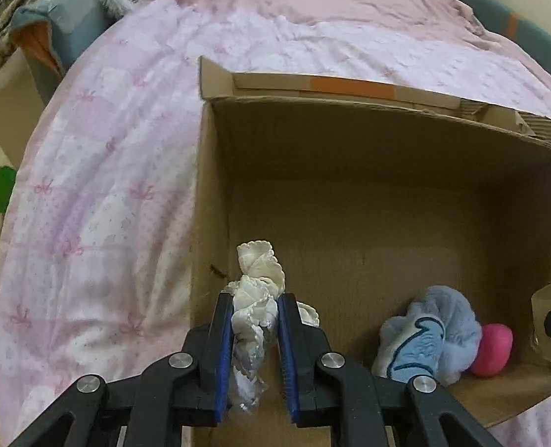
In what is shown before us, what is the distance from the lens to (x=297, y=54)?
1.681 ft

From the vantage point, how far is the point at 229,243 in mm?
229

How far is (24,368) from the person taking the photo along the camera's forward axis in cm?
18.1

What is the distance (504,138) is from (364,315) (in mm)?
167

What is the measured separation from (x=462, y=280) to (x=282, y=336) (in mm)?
215

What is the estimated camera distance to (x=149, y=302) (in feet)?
0.750

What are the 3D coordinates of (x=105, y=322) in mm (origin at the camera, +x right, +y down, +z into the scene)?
(-139, 82, 212)

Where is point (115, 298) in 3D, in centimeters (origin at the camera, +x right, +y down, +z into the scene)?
(-13.2, 6.3, 22.4)

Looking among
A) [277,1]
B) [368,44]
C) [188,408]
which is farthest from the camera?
[277,1]

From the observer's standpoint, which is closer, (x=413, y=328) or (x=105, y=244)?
(x=413, y=328)

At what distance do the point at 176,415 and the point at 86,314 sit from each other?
0.204 metres

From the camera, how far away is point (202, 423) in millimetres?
62

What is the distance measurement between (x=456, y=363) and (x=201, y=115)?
22.4 centimetres

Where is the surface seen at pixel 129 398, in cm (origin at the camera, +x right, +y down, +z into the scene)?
(-3.6, 4.5, 6.2)

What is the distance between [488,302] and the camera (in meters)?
0.226

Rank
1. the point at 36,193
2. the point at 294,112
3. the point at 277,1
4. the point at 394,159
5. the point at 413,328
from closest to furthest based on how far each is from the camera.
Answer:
the point at 294,112 → the point at 413,328 → the point at 394,159 → the point at 36,193 → the point at 277,1

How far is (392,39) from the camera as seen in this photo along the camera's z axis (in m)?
0.640

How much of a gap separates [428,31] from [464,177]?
0.895 m

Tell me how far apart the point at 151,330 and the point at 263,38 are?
581 mm

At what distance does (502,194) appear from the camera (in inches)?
9.57

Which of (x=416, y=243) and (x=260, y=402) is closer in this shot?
(x=260, y=402)

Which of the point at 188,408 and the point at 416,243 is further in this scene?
the point at 416,243

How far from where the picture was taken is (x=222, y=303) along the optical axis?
4.08 inches
